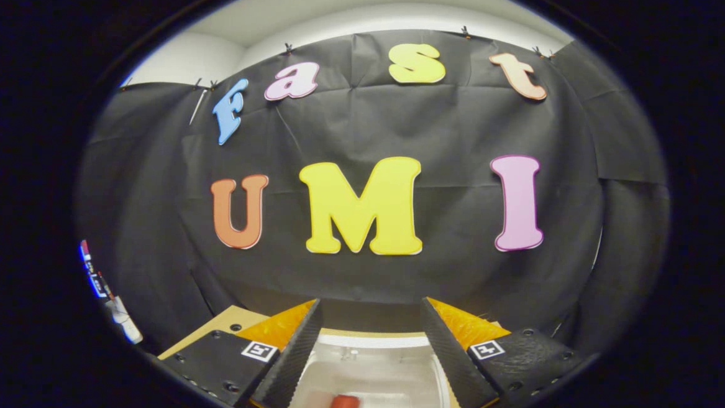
depth from camera for the surface at x=405, y=198
(Unit: cm) Just the number. 52.5
From where this photo was taken, how far away is the surface at x=343, y=298? (Unit: cm) Just the number. 55.9
depth of the surface at x=384, y=214
(Unit: cm) Just the number. 53.7
How far does the camera sit from the surface at x=394, y=153? (Unit: cm) Just the number. 53.3
